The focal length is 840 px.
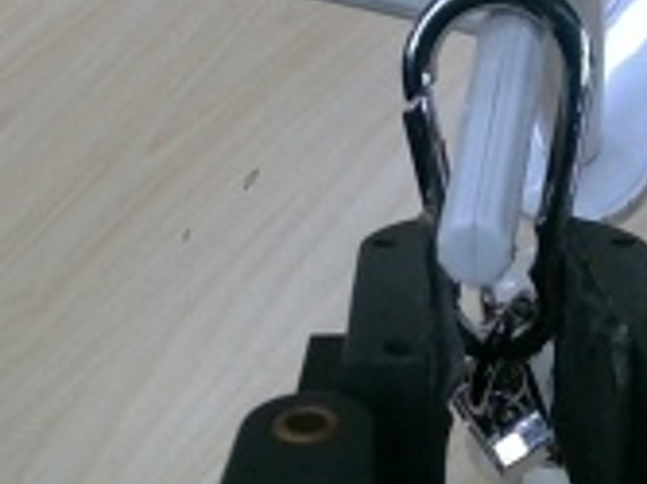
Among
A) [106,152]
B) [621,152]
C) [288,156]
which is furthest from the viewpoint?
[106,152]

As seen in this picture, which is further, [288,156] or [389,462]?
[288,156]

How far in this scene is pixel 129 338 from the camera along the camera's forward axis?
336mm

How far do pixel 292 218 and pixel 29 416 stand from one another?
132 mm

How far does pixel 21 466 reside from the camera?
13.64 inches

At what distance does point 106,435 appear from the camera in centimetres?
33.6

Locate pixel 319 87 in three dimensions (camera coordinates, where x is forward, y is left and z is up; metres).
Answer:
(0.318, 0.000, 0.058)

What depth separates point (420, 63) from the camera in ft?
0.288

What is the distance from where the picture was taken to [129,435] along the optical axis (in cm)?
33.3

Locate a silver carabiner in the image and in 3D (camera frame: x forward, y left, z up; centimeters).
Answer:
(579, 63), at (8.4, -2.7, 1.8)

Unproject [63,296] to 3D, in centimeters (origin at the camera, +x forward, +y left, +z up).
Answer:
(34.6, 10.0, -2.1)

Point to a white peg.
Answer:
(486, 145)

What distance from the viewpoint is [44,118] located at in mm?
355

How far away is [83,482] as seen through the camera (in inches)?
13.28

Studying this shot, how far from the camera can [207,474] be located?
32.2cm

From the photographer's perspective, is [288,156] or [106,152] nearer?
[288,156]

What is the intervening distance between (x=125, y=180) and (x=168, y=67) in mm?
47

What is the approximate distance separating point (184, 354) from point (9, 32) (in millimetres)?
153

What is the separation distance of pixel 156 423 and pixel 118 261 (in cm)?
6.4
